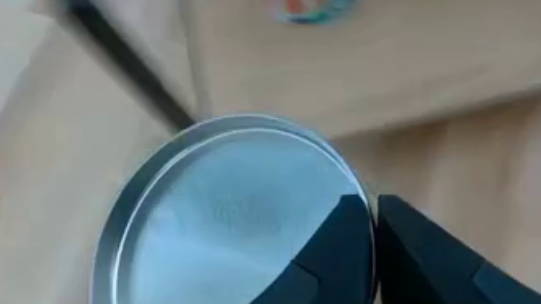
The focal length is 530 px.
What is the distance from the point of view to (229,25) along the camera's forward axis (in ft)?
0.94

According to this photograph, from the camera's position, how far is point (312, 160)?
12.4 cm

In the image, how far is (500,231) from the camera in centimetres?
26.9

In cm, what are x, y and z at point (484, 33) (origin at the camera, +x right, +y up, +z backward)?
(11.1, 6.1, -26.2)

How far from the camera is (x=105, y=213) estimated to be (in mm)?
309

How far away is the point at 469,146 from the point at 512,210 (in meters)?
0.04

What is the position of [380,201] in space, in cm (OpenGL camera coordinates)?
(2.2, -1.0, -10.3)

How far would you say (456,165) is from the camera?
28.5 centimetres

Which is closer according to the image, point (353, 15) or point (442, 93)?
point (442, 93)

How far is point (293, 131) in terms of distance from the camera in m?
0.13

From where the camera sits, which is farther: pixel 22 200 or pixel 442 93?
pixel 22 200

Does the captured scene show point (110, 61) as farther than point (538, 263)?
No

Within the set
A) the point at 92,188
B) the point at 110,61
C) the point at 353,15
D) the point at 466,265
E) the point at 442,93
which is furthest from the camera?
the point at 92,188

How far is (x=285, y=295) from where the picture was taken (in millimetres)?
66

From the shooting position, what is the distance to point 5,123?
0.34m

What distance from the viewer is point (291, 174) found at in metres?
0.13

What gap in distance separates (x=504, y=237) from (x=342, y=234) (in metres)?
0.22

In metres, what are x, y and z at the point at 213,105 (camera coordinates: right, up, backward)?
(-0.028, 0.024, -0.274)

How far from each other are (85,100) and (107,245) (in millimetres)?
220

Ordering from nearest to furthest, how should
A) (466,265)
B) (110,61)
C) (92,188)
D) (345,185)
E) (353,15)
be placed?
(466,265) < (345,185) < (110,61) < (353,15) < (92,188)

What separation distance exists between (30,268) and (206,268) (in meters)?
0.21

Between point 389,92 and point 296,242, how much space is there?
154 mm

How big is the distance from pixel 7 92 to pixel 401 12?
24.9 cm
